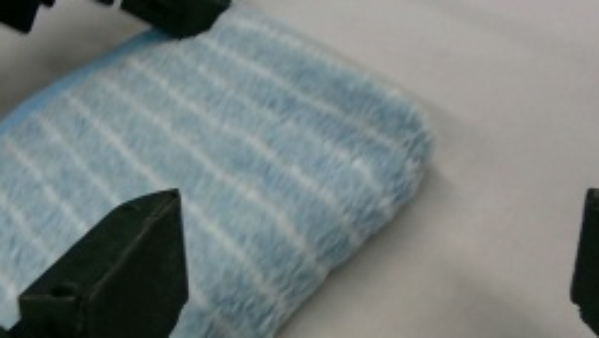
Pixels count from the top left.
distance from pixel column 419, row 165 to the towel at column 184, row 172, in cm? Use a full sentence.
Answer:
The real-world distance between pixel column 419, row 165 and the towel at column 184, row 172 is approximately 7.6 cm.
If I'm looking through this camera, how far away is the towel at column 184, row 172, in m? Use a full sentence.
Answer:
From where the picture was taken, the towel at column 184, row 172 is about 0.176 m away.
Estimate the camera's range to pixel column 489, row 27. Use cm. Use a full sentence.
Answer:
Pixel column 489, row 27 lies at roughly 20.1 cm from the camera.
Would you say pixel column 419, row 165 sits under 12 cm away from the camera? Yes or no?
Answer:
No
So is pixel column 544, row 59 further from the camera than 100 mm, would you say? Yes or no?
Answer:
Yes
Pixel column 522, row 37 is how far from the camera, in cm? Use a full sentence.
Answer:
The distance from the camera to pixel column 522, row 37 is 19.3 cm.
